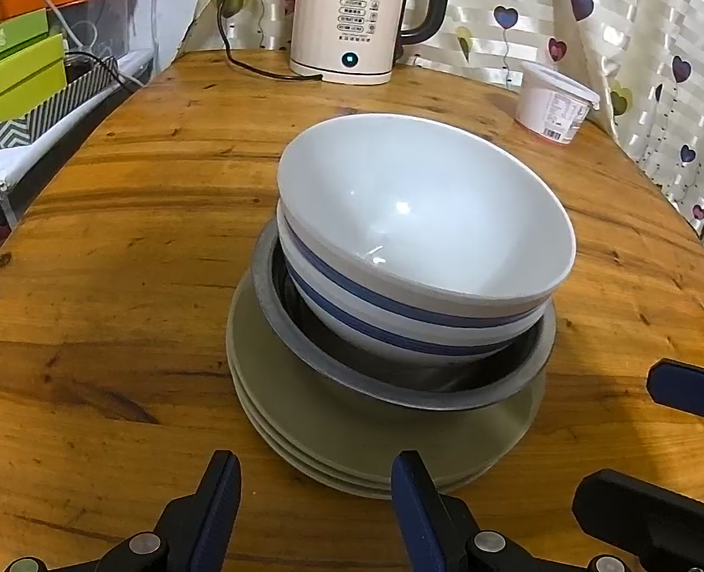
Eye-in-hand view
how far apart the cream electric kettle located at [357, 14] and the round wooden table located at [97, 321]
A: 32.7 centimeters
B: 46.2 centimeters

B: 46.2 centimeters

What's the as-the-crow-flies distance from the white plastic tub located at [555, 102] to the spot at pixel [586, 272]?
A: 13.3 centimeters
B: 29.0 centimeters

B: 29.0 centimeters

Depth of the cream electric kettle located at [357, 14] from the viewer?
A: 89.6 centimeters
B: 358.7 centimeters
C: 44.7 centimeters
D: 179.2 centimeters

C: 44.7 centimeters

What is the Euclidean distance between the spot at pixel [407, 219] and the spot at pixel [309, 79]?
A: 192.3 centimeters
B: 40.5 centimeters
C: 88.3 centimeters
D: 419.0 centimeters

B: 40.5 centimeters

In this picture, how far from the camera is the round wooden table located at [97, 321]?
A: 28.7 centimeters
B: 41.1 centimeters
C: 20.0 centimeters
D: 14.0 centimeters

C: 20.0 centimeters

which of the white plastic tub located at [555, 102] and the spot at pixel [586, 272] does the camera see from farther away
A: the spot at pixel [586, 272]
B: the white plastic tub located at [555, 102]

B: the white plastic tub located at [555, 102]

